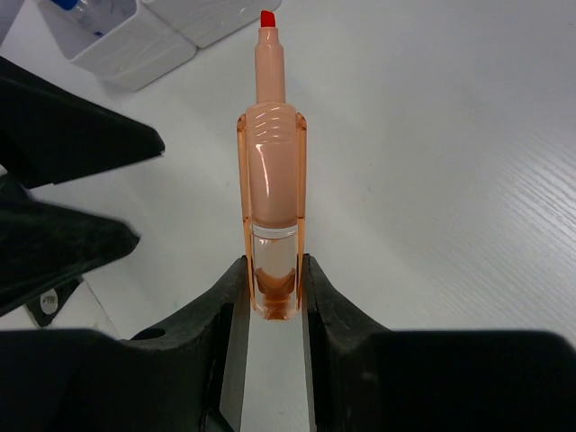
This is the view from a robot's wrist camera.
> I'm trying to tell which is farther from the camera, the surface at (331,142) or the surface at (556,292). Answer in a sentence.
The surface at (331,142), it's more distant.
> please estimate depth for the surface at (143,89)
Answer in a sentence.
Its depth is about 36.5 centimetres.
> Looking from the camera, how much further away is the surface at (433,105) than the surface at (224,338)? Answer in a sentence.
It's 16.1 centimetres deeper.
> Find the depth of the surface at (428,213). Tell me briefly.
Looks like 24.1 centimetres.
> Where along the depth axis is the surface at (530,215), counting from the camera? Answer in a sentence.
I'd say 21.6 centimetres.
